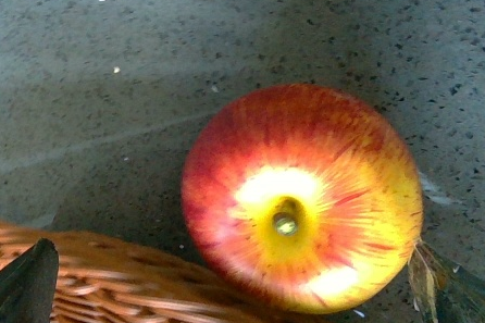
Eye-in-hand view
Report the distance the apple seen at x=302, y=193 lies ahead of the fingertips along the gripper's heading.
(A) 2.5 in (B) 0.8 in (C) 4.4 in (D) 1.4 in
B
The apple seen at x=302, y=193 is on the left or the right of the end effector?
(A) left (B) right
B
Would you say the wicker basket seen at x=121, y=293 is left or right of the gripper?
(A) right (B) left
B
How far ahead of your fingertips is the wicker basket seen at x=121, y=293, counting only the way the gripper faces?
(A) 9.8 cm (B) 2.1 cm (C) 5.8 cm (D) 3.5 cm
B
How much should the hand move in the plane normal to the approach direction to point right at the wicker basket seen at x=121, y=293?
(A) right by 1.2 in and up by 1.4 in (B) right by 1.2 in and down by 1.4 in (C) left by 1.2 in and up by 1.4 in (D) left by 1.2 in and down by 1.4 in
D
